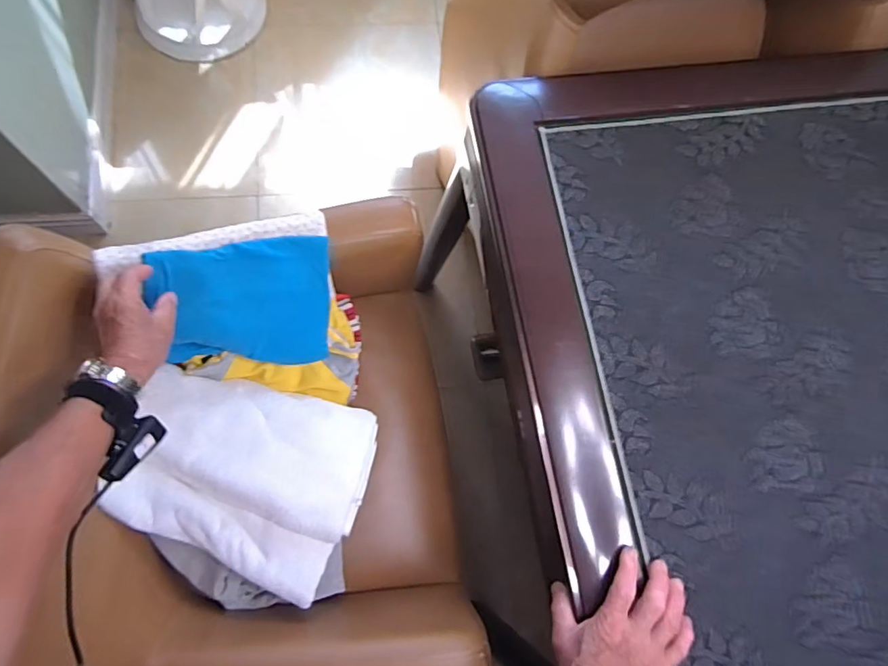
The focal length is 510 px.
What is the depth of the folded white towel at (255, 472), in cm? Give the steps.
Edges: (99, 504), (342, 562)
Real size ≈ 36.7 cm
Size in the image = √((342 − 99)² + (562 − 504)²) = 250 px
Depth = focal length × real size ÷ size in the image = 510 × 36.7 ÷ 250 = 74.9 cm
